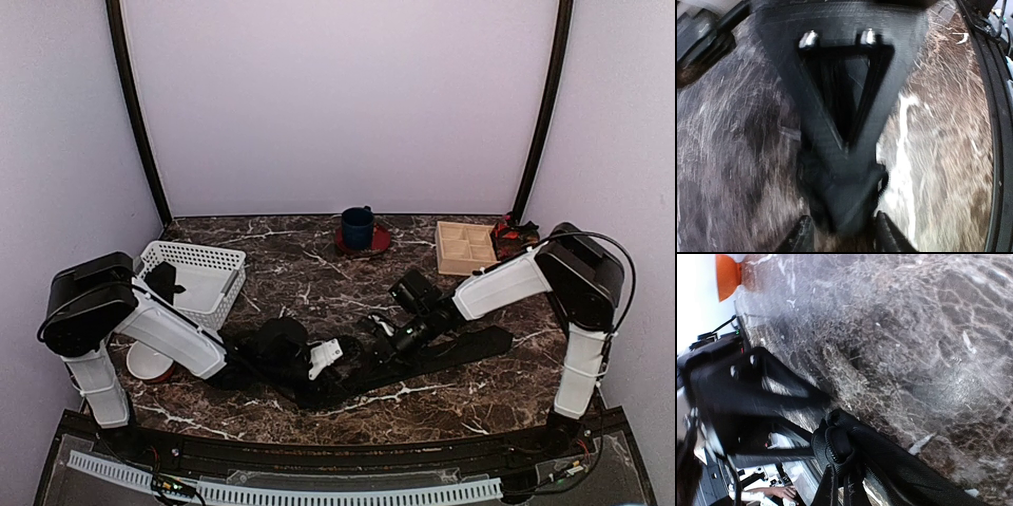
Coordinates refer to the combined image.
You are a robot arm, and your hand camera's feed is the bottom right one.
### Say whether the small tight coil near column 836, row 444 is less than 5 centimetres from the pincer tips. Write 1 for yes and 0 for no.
1

